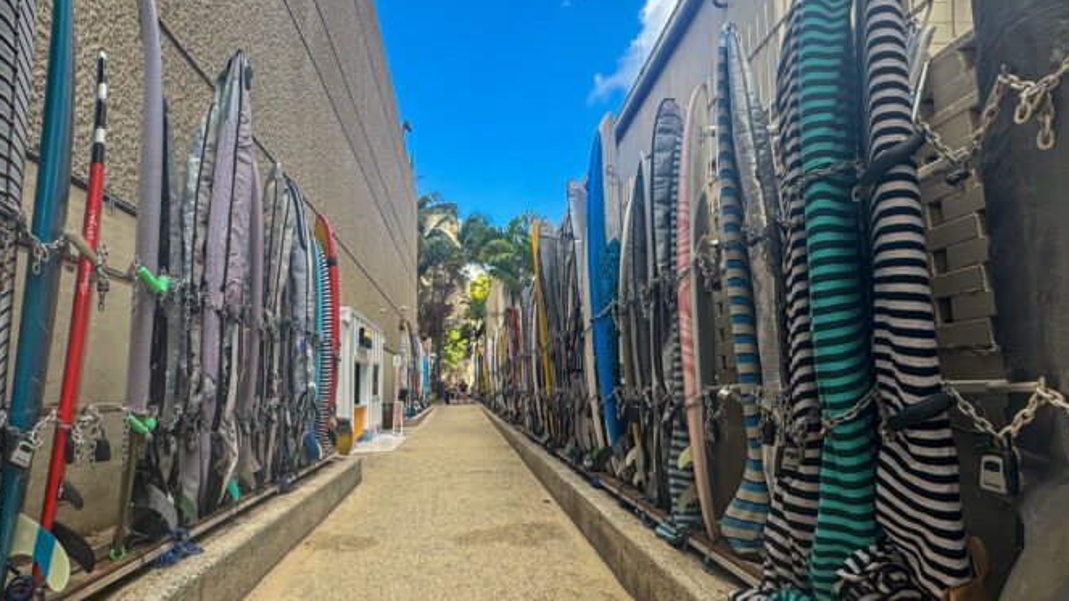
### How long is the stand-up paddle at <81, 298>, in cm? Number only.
210.7

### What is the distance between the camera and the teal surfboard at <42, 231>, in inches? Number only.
108.0

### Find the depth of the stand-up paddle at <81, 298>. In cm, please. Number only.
299.0

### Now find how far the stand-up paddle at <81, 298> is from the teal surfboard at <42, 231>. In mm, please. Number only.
369

